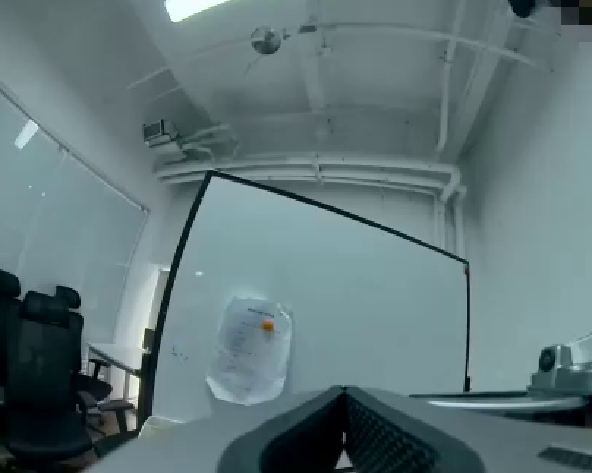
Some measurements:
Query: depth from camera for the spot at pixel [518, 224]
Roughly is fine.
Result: roughly 120 cm
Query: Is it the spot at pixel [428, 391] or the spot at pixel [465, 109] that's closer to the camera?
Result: the spot at pixel [428, 391]
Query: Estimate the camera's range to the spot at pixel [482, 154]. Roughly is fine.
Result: roughly 181 cm
